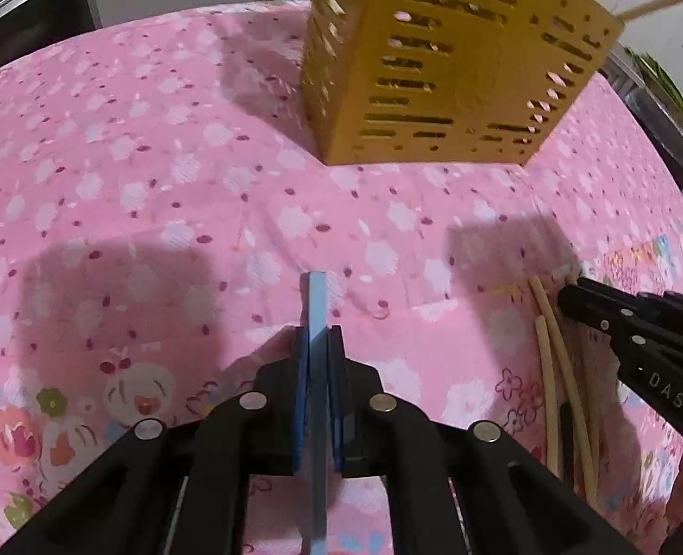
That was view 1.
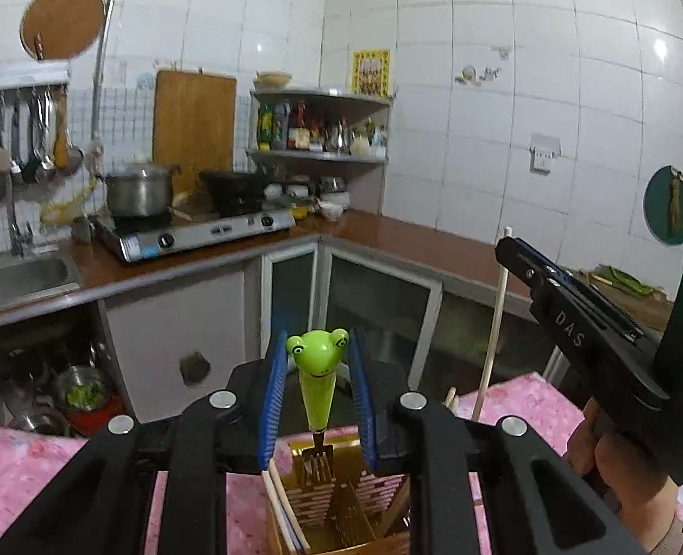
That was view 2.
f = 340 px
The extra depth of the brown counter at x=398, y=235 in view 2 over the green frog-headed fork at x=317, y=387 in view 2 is 1341 mm.
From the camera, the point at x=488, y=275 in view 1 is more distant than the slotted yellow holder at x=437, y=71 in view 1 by 38 mm.
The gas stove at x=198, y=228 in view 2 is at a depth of 994 mm.
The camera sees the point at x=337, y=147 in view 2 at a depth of 1582 mm.
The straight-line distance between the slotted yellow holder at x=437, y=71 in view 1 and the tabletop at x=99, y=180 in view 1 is 168 mm.
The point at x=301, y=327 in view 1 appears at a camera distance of 127 mm.
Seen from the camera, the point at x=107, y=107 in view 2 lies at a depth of 959 mm.
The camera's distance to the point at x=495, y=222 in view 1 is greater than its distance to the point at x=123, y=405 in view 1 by 71 mm.
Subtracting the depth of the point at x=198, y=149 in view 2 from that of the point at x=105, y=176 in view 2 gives -516 mm.
